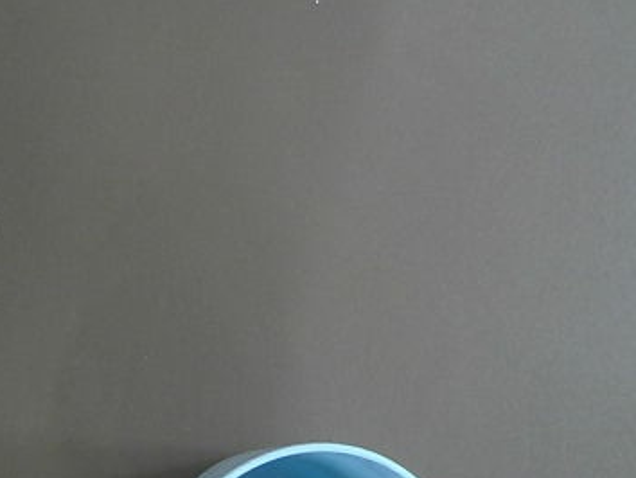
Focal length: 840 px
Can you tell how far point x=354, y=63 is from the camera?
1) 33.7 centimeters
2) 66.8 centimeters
1

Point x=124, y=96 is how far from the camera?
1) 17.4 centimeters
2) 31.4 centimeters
2

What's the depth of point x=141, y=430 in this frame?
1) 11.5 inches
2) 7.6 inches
1

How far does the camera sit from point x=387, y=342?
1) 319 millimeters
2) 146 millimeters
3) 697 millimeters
1

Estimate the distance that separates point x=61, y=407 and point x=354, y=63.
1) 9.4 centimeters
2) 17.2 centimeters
2

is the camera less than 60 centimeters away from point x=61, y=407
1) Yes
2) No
1

